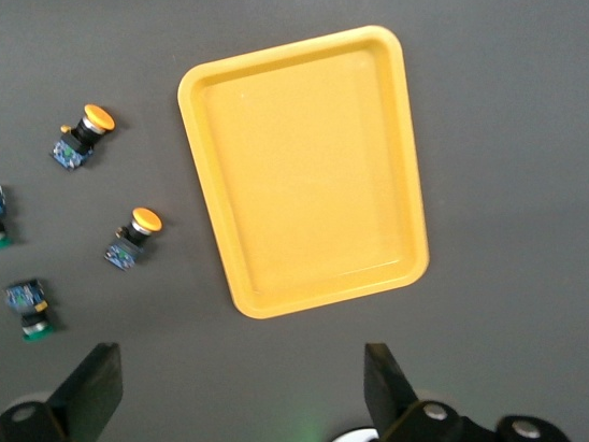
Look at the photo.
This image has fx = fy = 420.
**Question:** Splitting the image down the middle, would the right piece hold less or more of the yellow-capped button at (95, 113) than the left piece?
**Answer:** less

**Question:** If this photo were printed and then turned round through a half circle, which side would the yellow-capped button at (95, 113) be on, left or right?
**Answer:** right

